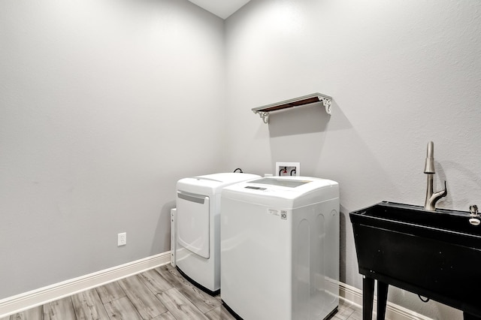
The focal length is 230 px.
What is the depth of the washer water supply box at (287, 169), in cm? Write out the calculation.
Edge pixels: (275, 169), (299, 169)
Actual size ≈ 22.8 cm
Size in pixels = 299 − 275 = 24 px
Distance = focal length × actual size / size in pixels = 230 × 22.8 / 24 = 218.5 cm
